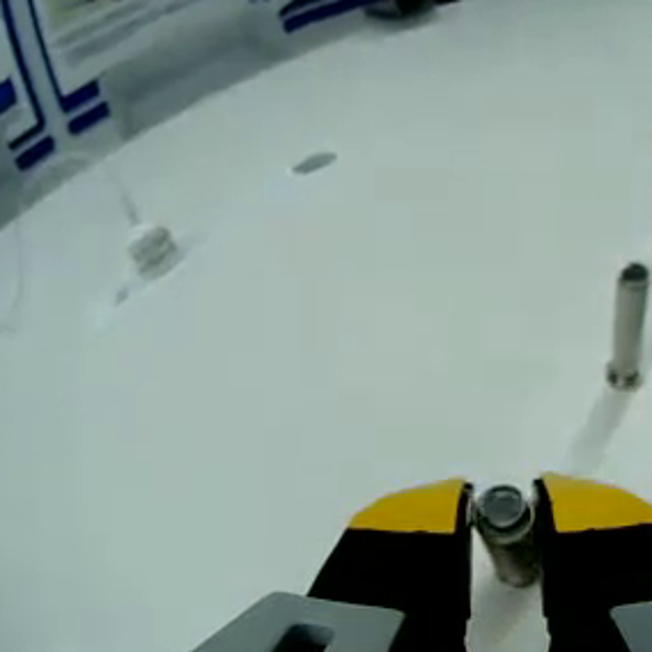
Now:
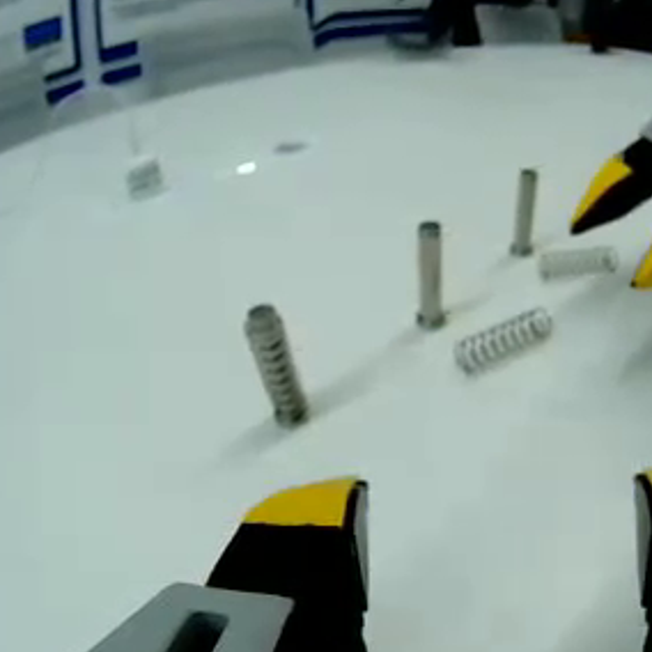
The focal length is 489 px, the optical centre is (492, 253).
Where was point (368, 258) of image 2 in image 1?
[497, 301]
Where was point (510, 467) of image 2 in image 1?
out of view
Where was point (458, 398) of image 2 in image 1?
out of view
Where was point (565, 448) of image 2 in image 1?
out of view
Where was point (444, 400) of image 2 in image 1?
out of view
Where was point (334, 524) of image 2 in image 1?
on the gripper
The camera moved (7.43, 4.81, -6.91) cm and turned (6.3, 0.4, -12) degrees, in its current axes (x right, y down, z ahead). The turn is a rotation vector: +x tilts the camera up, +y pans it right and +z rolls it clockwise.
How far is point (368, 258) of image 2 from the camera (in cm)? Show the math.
Same point in image 1: (497, 301)
Lens distortion: small
With the camera's turn undone = (497, 301) rotated by (-6.3, -0.4, 12) degrees = (478, 355)
Parallax in x = 478 - 368 = 110 px
Pixels from centre = 478 - 492 = -14 px
Depth = (focal length · move right - pixels from centre · move ahead) / parallax = (489 · 7.43 - (-14) · (-6.91)) / 110 = (3633.27 - 96.74) / 110 = 3536.53 / 110 = 32.2 cm
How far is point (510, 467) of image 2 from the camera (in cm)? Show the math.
Same point in image 1: out of view, so can't triangulate
Depth ≈ 18.4 cm
